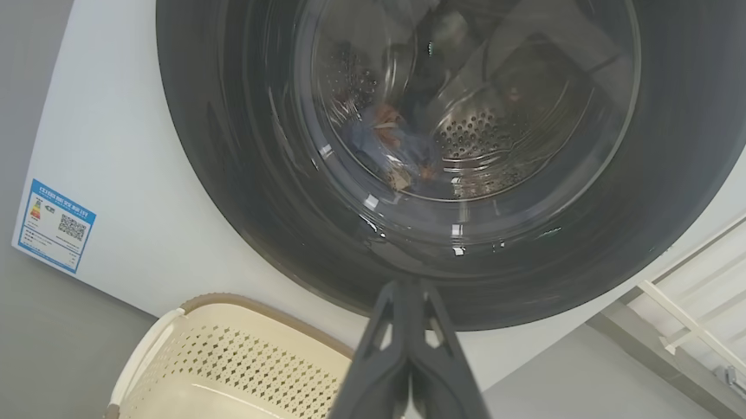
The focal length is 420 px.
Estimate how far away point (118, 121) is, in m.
0.377
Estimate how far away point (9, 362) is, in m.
0.400
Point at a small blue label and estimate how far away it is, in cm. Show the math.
Location: (57, 226)
Endpoints: (25, 212), (86, 241)
Size in pixels = sqrt((86 - 25)^2 + (241 - 212)^2) = 68 px
True size: about 6.8 cm
Distance = focal length * true size / size in pixels = 420 * 6.8 / 68 = 42.0 cm
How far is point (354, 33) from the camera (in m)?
0.365
